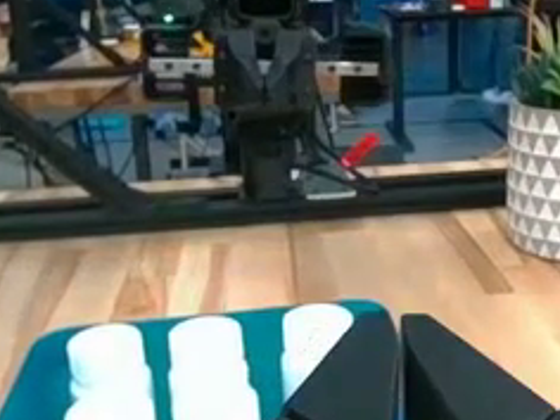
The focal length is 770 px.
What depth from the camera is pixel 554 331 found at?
51.4 cm

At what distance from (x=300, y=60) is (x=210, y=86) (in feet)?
0.256

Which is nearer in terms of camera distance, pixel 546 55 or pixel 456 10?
pixel 546 55

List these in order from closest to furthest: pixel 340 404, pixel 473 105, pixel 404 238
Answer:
pixel 340 404 → pixel 404 238 → pixel 473 105

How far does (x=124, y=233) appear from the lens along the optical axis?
76.9 cm

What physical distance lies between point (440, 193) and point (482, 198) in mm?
44

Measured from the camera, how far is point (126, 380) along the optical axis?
14.67 inches

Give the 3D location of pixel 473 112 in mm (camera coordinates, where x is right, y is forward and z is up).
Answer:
(1341, 5262, 672)

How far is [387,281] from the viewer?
615 mm

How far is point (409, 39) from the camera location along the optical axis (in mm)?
5231

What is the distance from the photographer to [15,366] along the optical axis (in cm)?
52.4

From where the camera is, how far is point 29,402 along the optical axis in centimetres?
37.1

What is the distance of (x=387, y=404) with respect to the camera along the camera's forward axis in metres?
0.076

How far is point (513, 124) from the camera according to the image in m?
0.648

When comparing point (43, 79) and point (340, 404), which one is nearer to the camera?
point (340, 404)

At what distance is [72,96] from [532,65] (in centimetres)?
131.4

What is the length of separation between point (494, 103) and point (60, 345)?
16.737 ft

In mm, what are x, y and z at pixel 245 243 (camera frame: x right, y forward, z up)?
(-30, 724, -31)

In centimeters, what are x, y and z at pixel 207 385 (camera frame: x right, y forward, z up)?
(-3.3, 36.1, -8.2)

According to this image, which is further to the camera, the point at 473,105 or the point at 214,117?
the point at 473,105

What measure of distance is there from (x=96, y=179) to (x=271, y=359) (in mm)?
390

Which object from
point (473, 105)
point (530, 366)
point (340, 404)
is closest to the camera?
point (340, 404)

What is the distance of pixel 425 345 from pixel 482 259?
57.6 cm
